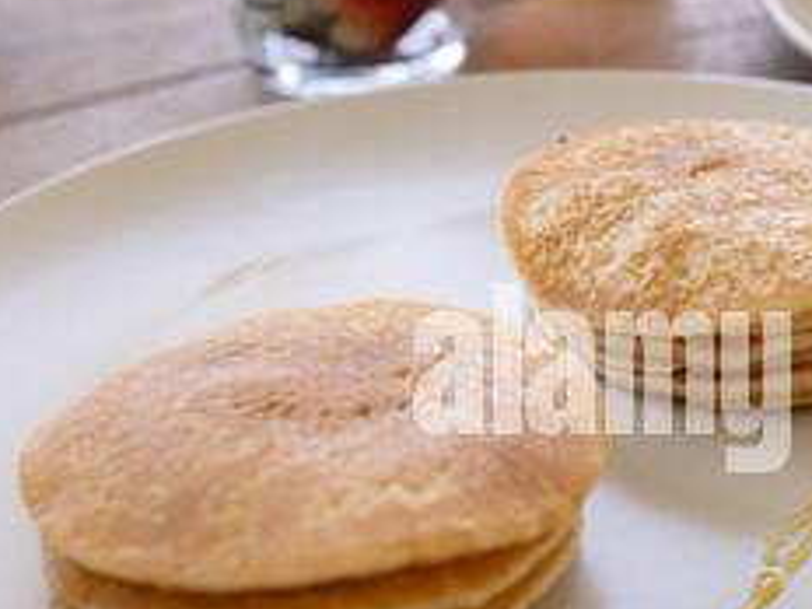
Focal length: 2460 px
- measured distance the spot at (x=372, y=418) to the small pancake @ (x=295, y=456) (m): 0.017
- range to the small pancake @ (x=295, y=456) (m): 0.385
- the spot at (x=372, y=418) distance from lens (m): 0.397
